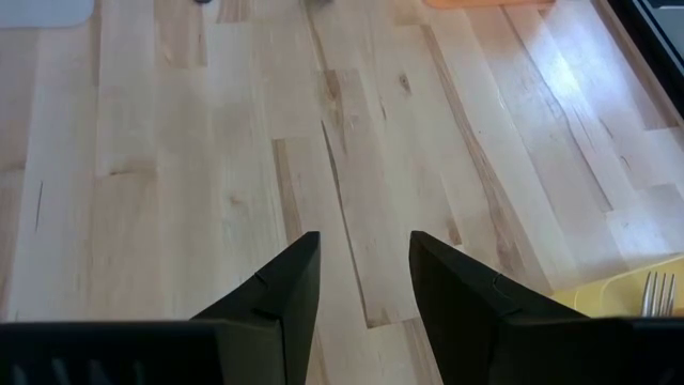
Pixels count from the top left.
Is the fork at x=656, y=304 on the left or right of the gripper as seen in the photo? Right
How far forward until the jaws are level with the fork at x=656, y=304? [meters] 0.122 m
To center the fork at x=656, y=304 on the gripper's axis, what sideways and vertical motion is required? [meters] Right: 0.231 m, down: 0.118 m
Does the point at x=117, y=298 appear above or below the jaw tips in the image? Below
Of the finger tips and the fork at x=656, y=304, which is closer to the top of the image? The finger tips
